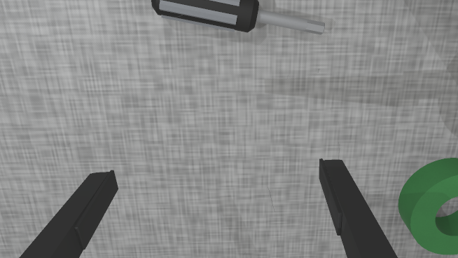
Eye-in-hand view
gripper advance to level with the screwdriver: 78 millimeters.
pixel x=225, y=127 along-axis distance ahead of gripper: 95 millimeters.
